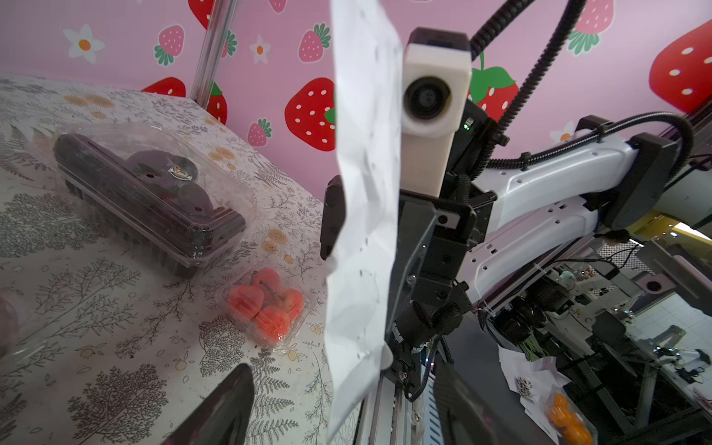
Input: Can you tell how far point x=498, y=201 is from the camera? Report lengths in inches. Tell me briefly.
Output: Somewhere near 10.3 inches.
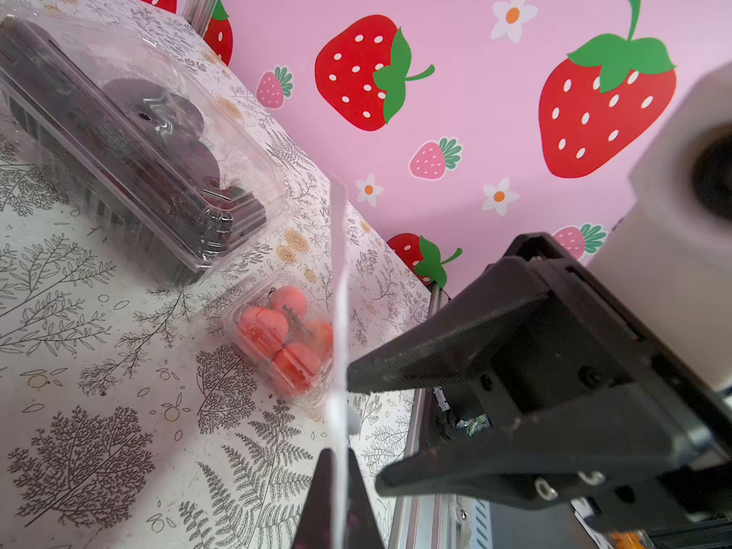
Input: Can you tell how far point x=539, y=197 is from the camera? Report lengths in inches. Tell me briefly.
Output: Somewhere near 22.4 inches.
